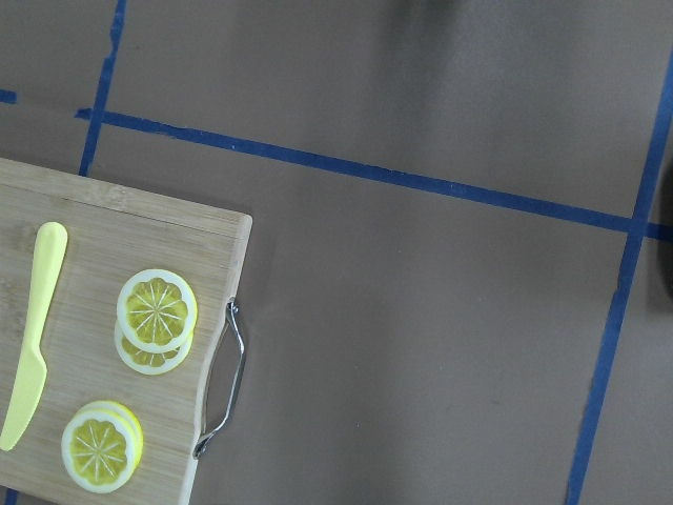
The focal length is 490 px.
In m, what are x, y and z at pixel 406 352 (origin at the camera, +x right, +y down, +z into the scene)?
(0.049, 0.073, 0.346)

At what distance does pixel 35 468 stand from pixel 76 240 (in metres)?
0.17

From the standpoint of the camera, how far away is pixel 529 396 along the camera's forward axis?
33.5 centimetres

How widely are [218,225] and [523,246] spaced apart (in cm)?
21.5

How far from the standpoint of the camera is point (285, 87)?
35.9 cm

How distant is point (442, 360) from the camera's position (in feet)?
1.13

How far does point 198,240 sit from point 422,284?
0.16 m

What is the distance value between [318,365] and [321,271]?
0.07 metres

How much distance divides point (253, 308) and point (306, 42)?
20.0 centimetres

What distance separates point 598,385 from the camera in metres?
0.33

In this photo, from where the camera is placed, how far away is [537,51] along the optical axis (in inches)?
13.30

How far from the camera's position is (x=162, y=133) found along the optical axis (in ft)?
1.22

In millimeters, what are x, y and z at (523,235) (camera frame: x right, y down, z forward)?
(128, -11, 337)

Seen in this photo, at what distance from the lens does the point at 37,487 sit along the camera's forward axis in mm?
360

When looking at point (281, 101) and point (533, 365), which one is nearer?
point (533, 365)

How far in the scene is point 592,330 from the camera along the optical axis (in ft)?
1.09

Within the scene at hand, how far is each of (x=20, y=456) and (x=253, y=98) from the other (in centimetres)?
31.9

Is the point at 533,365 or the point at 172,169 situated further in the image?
the point at 172,169

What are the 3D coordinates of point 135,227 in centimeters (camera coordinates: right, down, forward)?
(-14.8, -1.7, 35.5)

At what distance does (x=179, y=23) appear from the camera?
0.37 meters

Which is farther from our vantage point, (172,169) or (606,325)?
(172,169)
